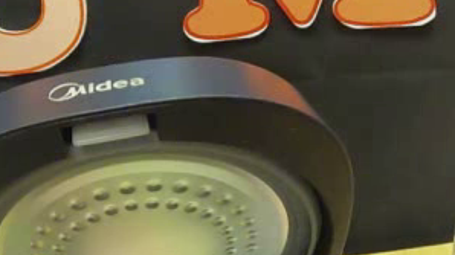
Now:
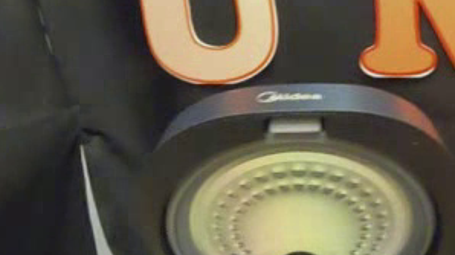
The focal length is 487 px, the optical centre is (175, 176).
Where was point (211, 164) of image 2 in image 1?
[8, 194]
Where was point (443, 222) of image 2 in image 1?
[328, 213]
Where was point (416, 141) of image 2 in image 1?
[282, 121]
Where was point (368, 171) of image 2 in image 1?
[222, 173]
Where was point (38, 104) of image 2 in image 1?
out of view
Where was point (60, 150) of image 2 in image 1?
out of view
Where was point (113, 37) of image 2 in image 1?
out of view
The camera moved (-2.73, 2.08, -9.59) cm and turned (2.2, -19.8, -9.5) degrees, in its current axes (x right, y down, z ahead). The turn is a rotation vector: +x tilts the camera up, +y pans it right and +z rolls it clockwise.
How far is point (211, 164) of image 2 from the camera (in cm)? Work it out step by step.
Same point in image 1: (8, 194)
Lens distortion: too large to triangulate
Depth by eye ~ 31.6 cm
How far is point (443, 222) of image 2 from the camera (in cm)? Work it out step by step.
Same point in image 1: (328, 213)
Lens distortion: too large to triangulate
Depth by eye ~ 29.7 cm
